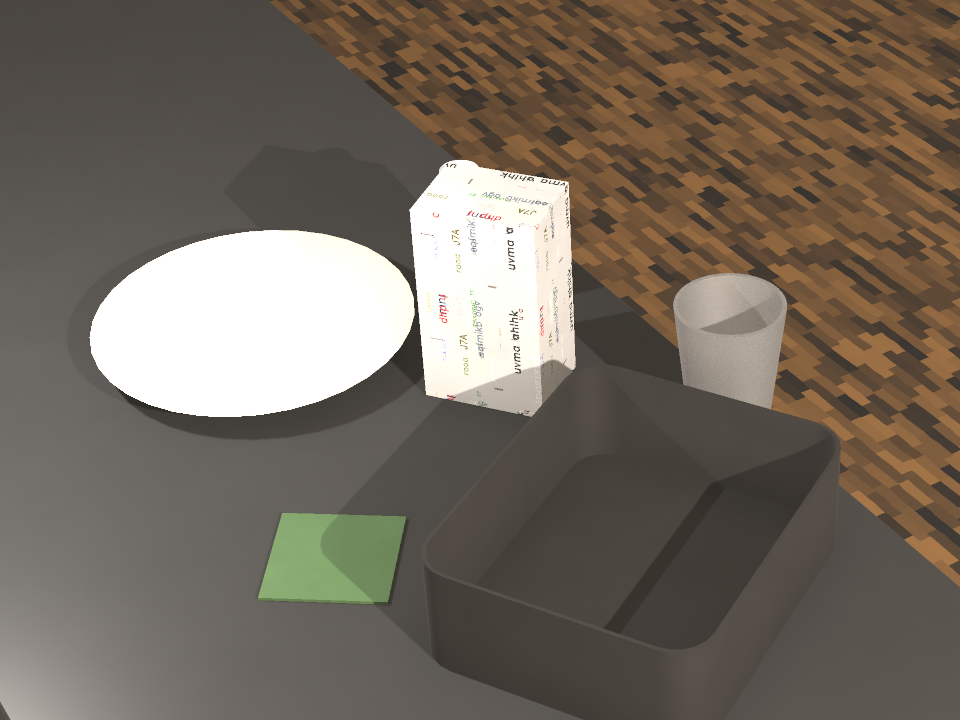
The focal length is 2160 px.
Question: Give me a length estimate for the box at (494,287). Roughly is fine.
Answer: Around 0.2 metres.

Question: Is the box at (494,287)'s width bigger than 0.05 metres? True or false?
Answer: True.

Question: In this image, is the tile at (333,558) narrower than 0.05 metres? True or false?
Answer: False.

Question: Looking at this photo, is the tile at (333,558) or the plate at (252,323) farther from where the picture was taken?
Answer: The plate.

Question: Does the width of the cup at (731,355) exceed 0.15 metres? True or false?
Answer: False.

